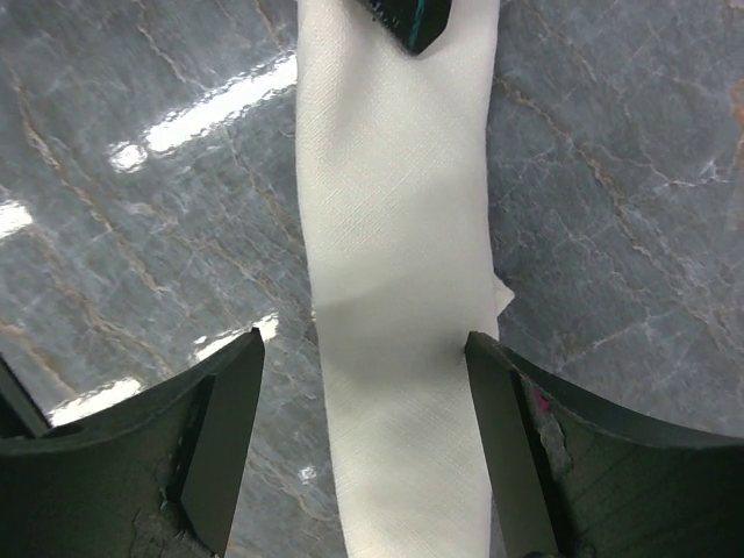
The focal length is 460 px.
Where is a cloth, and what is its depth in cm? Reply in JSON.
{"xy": [391, 122], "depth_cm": 14.3}
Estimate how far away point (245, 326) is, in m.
0.181
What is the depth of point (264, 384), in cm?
18.8
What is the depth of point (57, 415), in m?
0.195
